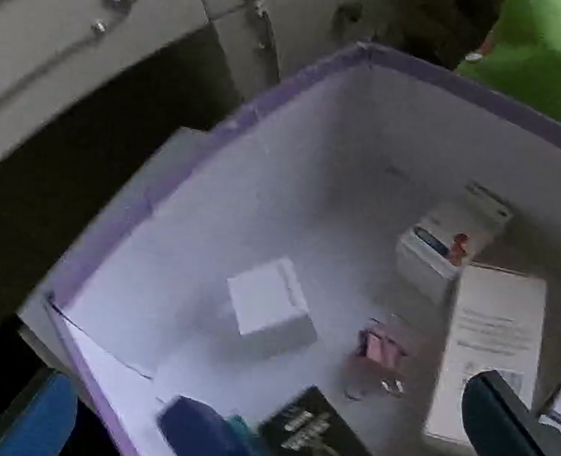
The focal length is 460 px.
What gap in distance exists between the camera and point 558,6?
222mm

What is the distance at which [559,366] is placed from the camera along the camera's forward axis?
22.5 cm

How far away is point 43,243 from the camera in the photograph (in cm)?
59.4

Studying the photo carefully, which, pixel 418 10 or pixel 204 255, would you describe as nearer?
pixel 204 255

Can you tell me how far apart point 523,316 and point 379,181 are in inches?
6.39

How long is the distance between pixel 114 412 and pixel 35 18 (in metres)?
0.265

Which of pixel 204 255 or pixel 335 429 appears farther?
pixel 204 255

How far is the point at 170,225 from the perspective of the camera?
0.849 feet

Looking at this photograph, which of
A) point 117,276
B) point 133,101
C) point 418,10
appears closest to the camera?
point 117,276

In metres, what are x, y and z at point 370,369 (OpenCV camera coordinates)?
(0.055, 0.085, 0.269)

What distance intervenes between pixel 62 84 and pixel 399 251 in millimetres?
274

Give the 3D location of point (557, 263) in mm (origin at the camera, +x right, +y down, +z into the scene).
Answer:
(177, 22, 258)

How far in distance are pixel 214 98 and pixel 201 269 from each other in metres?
0.209

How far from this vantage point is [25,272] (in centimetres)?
63.8

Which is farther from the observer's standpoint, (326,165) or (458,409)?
(326,165)

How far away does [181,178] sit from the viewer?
25.3 cm

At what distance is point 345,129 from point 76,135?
12.52 inches

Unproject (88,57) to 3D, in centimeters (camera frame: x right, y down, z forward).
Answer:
(-14.6, -13.1, 31.7)

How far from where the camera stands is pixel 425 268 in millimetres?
271

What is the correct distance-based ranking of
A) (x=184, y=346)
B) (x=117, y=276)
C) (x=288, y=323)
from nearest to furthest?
1. (x=117, y=276)
2. (x=288, y=323)
3. (x=184, y=346)

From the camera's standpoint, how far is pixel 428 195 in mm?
332

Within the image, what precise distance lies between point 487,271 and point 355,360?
96mm

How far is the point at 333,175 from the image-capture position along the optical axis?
32.7cm
